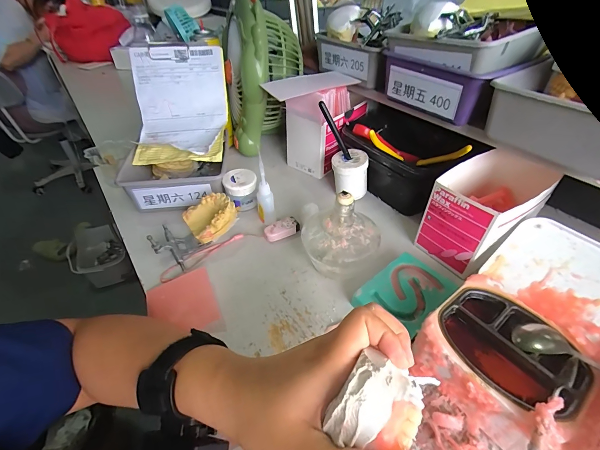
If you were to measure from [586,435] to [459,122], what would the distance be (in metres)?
0.345

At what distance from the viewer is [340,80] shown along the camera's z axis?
1.847ft

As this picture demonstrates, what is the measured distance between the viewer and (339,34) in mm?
532

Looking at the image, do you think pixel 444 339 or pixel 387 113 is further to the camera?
pixel 387 113

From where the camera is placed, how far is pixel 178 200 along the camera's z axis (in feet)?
1.490

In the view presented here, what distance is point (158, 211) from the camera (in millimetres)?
464

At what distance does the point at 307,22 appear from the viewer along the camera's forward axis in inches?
25.22

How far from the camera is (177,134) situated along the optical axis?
501mm

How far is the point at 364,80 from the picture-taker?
0.528m

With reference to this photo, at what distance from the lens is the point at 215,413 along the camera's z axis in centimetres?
19.6

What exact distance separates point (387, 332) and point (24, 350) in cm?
28.6

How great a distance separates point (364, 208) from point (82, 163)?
1896 mm

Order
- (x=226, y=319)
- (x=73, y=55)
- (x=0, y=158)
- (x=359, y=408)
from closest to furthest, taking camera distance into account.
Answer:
(x=359, y=408) < (x=226, y=319) < (x=73, y=55) < (x=0, y=158)

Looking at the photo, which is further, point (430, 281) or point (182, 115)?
point (182, 115)

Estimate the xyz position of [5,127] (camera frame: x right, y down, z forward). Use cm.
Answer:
(-137.1, -45.4, 139.9)

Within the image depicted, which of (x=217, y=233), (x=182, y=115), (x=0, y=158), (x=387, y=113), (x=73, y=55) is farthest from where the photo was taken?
(x=0, y=158)

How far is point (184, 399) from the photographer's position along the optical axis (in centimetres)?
21.0

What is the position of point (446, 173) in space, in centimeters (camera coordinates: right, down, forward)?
(18.6, -6.5, 38.4)

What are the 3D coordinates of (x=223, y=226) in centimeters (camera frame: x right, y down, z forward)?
(-10.0, 0.2, 39.2)

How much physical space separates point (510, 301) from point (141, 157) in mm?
525

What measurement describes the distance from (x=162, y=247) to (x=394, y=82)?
0.413 m

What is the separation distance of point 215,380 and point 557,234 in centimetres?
38.7

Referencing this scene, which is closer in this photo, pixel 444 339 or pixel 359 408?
pixel 359 408
